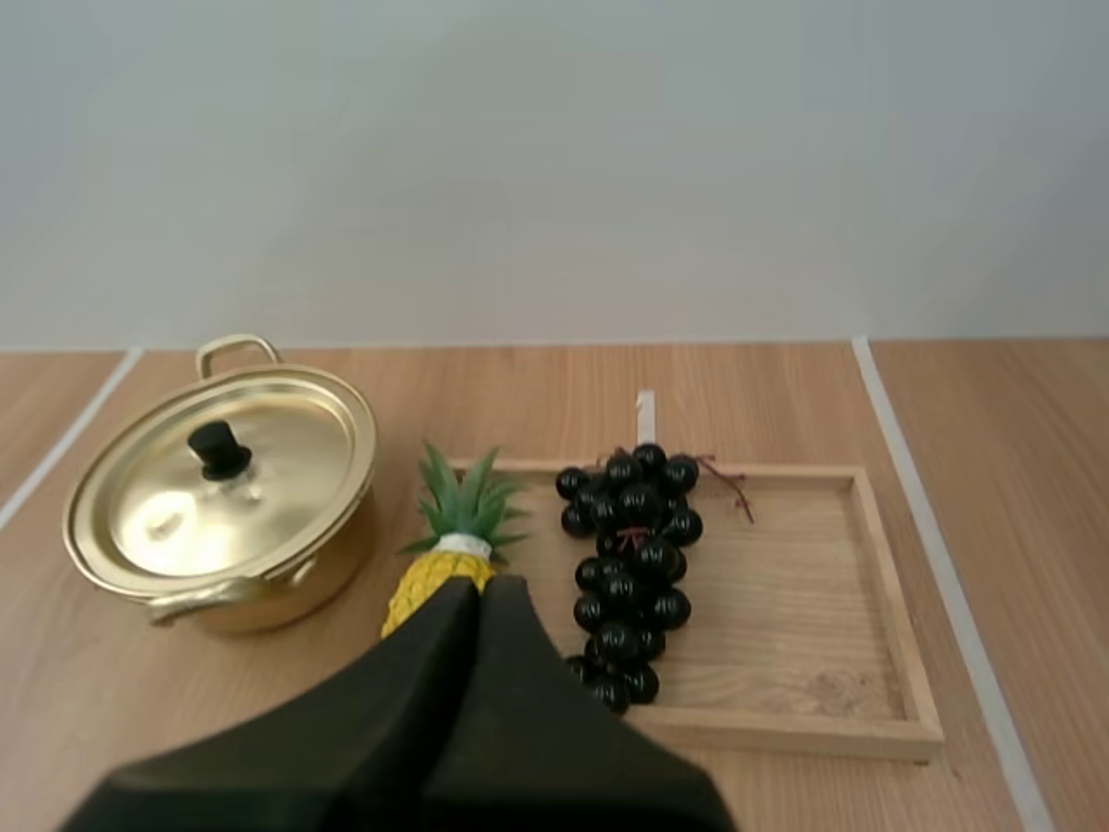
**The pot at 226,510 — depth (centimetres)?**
35.5 centimetres

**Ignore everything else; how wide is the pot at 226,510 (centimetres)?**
16.2 centimetres

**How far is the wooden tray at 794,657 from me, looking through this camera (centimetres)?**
33.8 centimetres

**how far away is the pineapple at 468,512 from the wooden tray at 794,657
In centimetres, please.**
18.4 centimetres

